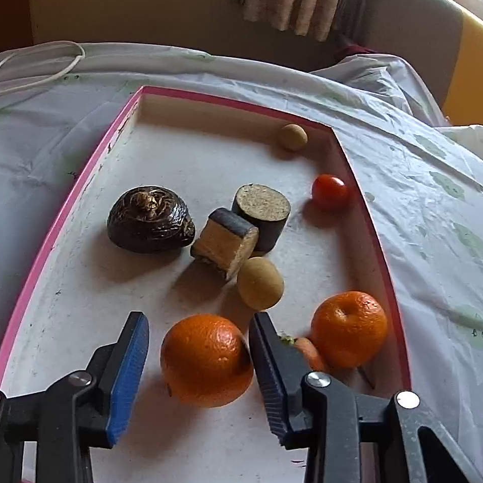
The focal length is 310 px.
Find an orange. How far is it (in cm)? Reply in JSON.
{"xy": [206, 366], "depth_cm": 9.6}
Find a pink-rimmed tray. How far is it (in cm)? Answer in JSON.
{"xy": [64, 218], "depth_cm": 15.5}
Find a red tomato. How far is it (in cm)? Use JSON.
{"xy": [330, 191], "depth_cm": 21.3}
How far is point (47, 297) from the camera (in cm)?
14.4
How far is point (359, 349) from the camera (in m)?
0.125
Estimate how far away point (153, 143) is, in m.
0.248
